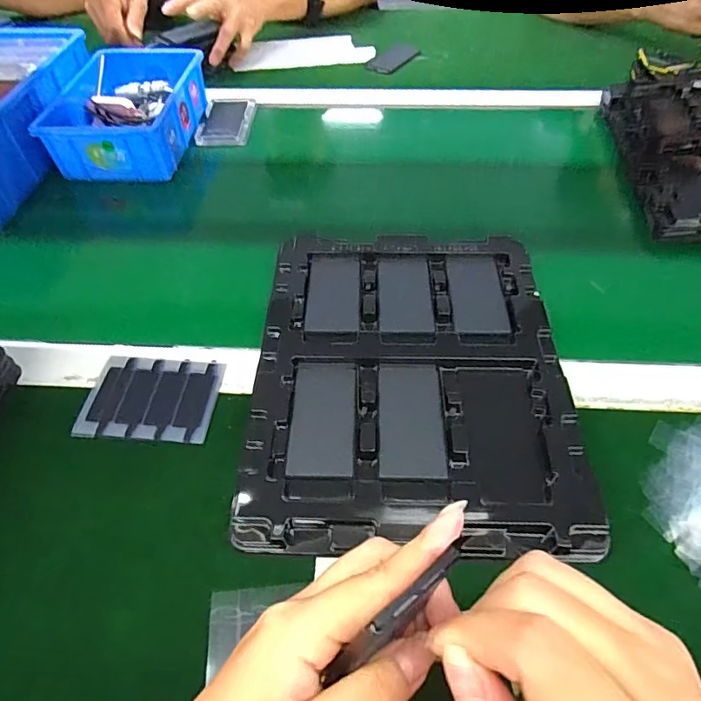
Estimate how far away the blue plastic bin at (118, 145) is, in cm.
57.3
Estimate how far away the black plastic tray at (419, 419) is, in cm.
36.3
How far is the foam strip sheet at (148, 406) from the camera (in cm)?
35.9
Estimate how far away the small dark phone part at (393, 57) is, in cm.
71.6
